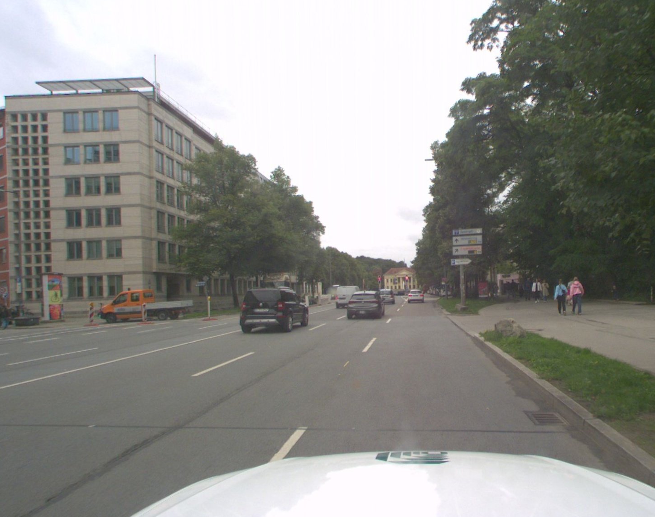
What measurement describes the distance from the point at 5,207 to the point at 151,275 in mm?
15255

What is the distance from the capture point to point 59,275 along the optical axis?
46625 millimetres

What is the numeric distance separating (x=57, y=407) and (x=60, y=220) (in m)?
45.9

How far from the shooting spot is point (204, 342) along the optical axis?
14.2 m

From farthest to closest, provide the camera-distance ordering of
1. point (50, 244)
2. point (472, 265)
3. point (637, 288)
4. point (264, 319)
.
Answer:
point (50, 244) → point (472, 265) → point (637, 288) → point (264, 319)

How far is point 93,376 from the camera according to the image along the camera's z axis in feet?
29.4

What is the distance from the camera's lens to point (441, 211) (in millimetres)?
41335

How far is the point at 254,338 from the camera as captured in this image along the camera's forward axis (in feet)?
49.1

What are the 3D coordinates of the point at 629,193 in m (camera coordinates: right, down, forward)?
(3.13, -0.68, 4.09)

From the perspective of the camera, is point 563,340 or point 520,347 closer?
point 520,347

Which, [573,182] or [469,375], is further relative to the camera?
[469,375]

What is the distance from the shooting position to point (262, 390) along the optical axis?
6.87m

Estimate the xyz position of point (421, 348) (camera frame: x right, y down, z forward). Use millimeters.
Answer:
(2468, 2296, 10910)

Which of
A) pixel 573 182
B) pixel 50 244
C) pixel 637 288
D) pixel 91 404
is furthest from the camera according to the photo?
pixel 50 244

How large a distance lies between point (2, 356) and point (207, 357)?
758 cm

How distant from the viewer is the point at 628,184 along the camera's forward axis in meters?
4.80

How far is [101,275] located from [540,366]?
45778 mm

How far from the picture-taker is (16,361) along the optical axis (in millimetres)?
12932

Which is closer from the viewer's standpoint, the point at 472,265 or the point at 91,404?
the point at 91,404

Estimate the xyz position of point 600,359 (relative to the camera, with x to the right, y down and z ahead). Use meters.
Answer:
(4.79, 1.74, 6.89)

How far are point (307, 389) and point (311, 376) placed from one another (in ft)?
3.51

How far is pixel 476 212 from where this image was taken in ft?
115

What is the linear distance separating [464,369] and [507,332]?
3631mm
